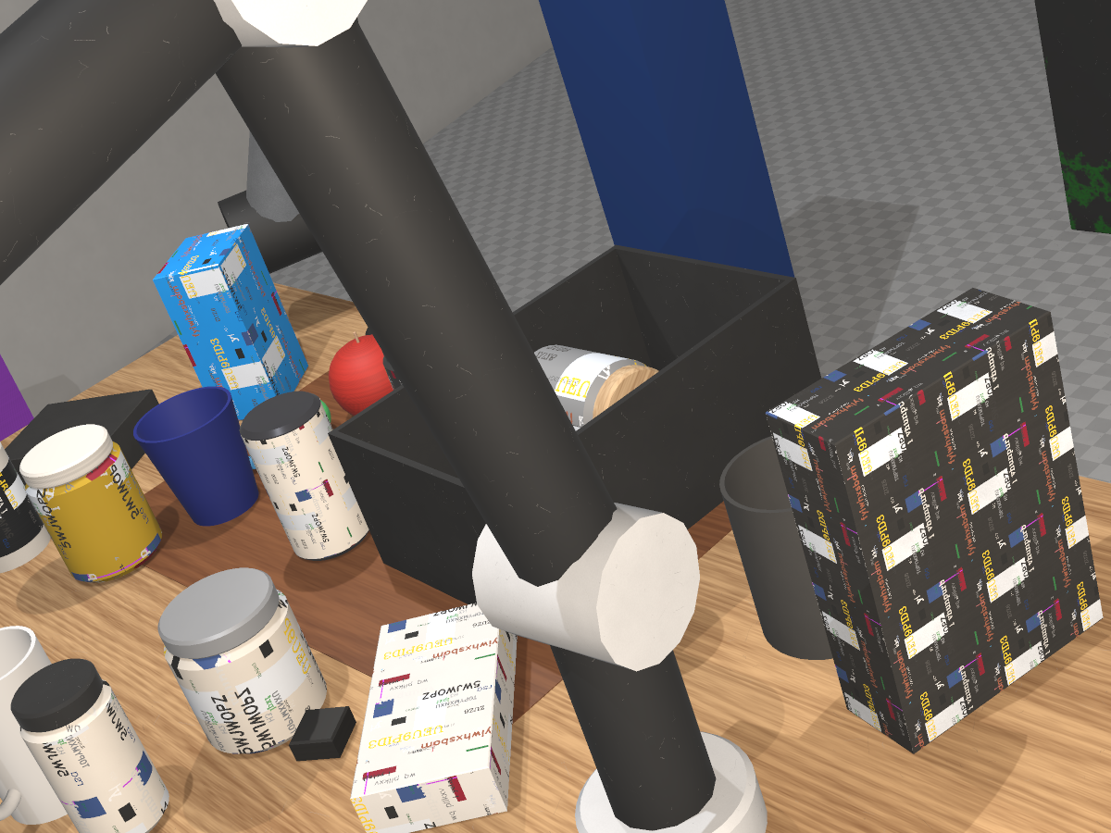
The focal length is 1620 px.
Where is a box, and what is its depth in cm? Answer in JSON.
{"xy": [231, 317], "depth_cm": 148.4}
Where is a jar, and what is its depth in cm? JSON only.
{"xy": [91, 503], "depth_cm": 131.0}
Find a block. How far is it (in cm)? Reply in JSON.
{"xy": [322, 733], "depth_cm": 105.1}
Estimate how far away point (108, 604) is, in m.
1.316
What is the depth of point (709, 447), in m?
1.155
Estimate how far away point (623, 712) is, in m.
0.821
